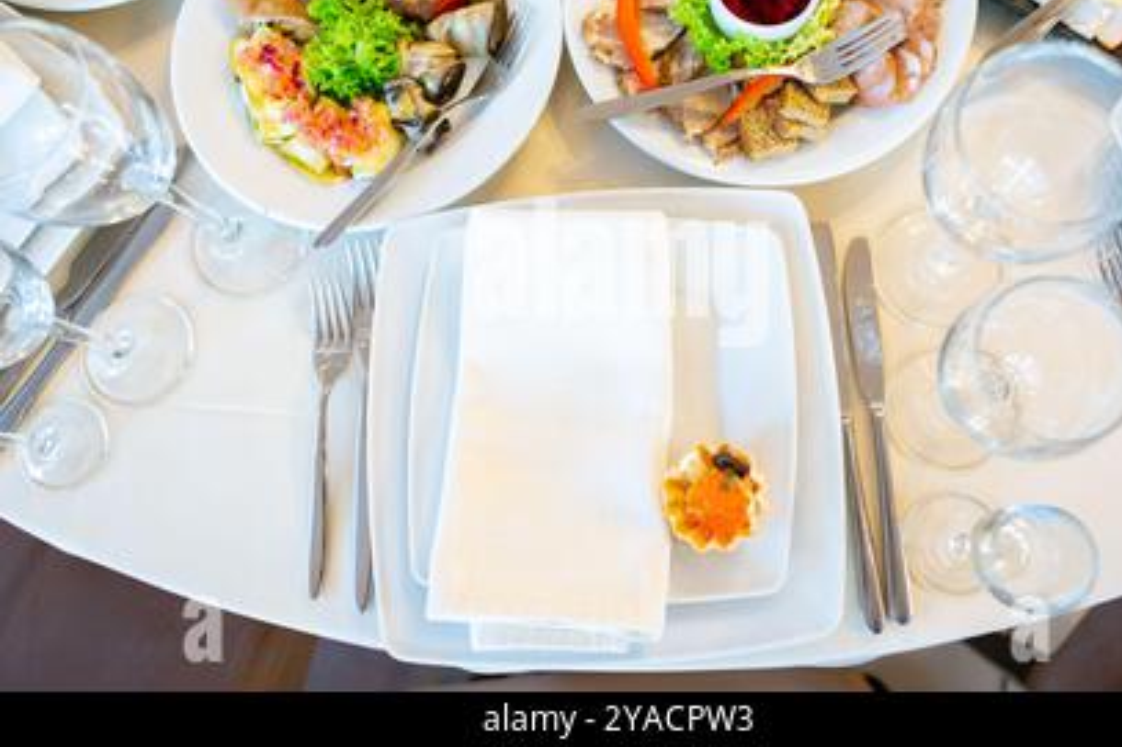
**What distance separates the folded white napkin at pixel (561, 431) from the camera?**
729 mm

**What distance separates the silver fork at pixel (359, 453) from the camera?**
783 mm

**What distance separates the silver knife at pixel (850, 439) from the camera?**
764 mm

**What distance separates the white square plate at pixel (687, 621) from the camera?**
730 mm

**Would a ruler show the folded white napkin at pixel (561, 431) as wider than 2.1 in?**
Yes

